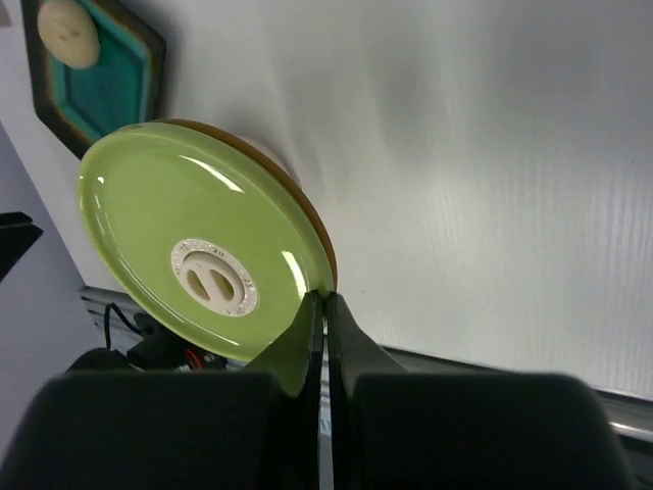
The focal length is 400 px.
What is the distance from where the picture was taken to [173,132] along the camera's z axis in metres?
0.131

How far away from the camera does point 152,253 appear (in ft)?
0.567

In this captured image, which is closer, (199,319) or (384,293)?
(199,319)

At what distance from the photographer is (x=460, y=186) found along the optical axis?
25.2 centimetres

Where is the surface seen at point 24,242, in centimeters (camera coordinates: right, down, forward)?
(-24.1, -0.5, 31.1)

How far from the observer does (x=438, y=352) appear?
32.4 cm

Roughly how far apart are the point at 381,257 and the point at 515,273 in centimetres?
9.8

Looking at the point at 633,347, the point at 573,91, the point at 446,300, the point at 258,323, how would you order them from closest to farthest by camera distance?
1. the point at 258,323
2. the point at 573,91
3. the point at 633,347
4. the point at 446,300

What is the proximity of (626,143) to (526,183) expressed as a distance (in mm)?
50

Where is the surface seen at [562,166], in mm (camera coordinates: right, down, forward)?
(126, -45, 216)

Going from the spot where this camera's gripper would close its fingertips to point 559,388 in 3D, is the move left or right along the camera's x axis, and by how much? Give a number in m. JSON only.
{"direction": "right", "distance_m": 0.021}

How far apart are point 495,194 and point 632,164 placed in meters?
0.068

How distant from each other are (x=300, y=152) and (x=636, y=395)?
0.920 ft

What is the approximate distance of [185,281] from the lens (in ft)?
0.568

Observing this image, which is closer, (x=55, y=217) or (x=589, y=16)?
(x=589, y=16)

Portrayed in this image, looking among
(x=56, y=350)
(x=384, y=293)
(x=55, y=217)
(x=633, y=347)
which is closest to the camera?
(x=633, y=347)

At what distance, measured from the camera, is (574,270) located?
236 mm

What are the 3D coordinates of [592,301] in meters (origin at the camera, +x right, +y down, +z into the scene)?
(0.158, 0.031, 0.238)

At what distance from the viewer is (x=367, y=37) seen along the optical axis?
24.3 cm

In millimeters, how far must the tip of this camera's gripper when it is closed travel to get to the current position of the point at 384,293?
186

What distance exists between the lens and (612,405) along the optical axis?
0.261 meters

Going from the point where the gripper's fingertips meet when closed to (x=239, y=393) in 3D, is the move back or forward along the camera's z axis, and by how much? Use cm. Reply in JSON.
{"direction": "back", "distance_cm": 11.6}

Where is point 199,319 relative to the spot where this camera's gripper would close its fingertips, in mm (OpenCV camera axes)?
(-60, 14, 40)

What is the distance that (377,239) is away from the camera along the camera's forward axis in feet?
1.011

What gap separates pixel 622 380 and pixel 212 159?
0.276 m

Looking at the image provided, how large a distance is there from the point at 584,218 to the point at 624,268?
0.036 metres

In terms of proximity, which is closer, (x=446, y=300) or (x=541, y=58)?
(x=541, y=58)
